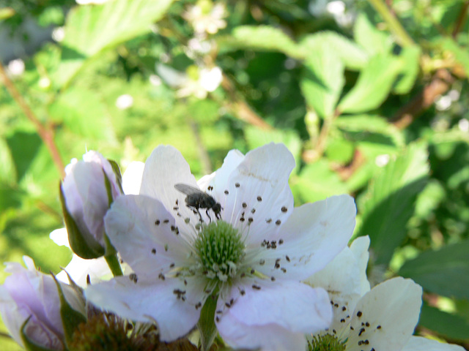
how far is it the white petal at (149, 303) to the green sepal at (78, 237)
In centimetres, please. Answer in JSON.
Answer:
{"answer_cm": 1.1}
Tell me how far it is between point (235, 189) and the flower bud at (89, 202). In centimetres, please. Answer in JSON.
Answer:
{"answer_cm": 2.1}
distance from the black fly at (199, 200) to point (91, 213) in centimetres? Answer in JSON.
Answer:
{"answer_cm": 1.3}
Compute the depth of point (124, 221) in camera coordinates. In centimetres, please. Answer in JSON.
Answer:
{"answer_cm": 7.3}
need distance point (105, 240) to point (124, 221)
In centimetres, please. Answer in JSON.
Answer:
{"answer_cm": 0.4}
please estimate depth for the green sepal at (78, 237)
In centimetres, please. Answer in JSON.
Answer:
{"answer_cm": 7.4}
